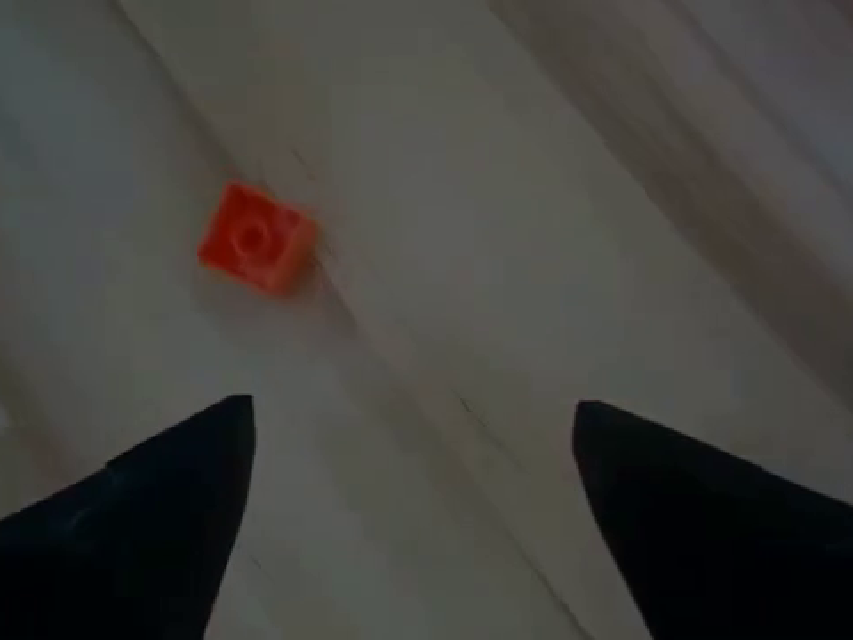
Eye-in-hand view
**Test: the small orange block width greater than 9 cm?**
No.

